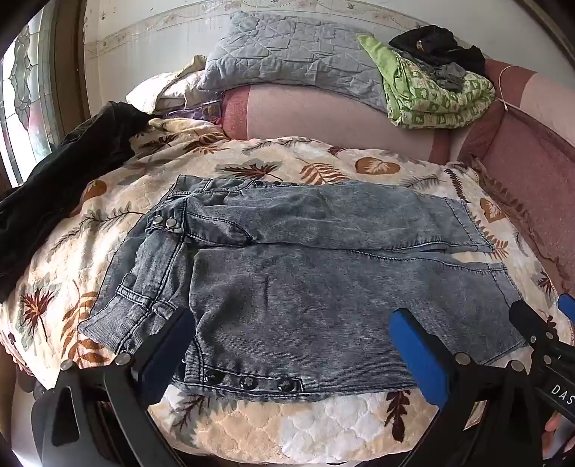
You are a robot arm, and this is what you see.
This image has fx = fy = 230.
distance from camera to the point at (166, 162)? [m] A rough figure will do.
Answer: The depth is 0.50 m.
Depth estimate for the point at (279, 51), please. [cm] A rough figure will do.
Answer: The depth is 53 cm.
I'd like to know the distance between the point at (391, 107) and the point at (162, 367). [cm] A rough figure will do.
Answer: About 73 cm.
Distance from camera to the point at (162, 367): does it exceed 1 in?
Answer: yes
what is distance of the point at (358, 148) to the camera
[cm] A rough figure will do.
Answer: 68 cm, roughly.
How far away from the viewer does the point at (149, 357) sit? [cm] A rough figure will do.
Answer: 6 cm.
